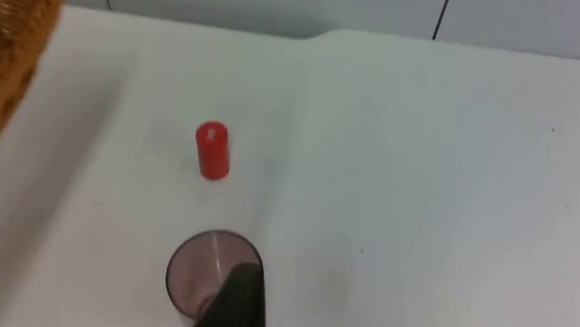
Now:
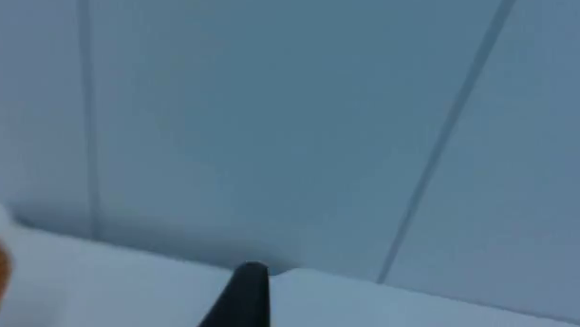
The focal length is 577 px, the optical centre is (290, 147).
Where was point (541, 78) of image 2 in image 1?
out of view
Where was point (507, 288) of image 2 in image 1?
[573, 31]
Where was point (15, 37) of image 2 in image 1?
out of view
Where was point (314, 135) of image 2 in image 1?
out of view
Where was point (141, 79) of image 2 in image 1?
out of view
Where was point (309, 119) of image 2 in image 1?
out of view
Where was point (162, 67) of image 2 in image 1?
out of view
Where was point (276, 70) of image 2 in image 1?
out of view
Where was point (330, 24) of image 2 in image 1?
out of view
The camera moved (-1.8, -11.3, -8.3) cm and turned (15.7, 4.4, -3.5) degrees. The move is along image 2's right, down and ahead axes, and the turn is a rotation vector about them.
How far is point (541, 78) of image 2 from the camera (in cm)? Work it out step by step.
In image 1: out of view, so can't triangulate
Estimated depth ≈ 56.2 cm
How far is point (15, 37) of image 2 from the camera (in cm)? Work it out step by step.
In image 1: out of view, so can't triangulate
Estimated depth ≈ 62.8 cm
